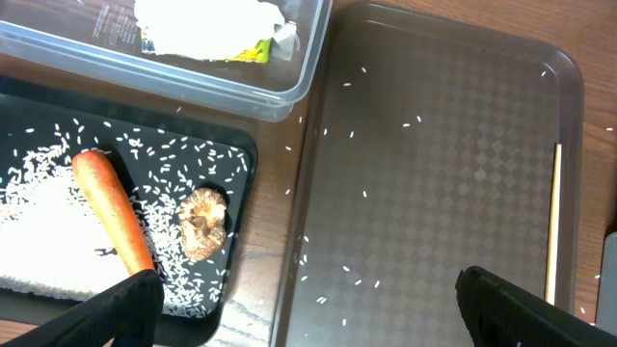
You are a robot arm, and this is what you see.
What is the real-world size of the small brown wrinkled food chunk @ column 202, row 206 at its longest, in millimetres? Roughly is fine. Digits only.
63
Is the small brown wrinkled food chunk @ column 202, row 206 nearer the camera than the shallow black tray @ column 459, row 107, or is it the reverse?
small brown wrinkled food chunk
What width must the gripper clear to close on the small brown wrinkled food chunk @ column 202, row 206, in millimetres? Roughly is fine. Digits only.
37
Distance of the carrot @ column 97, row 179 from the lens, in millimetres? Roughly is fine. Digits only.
266
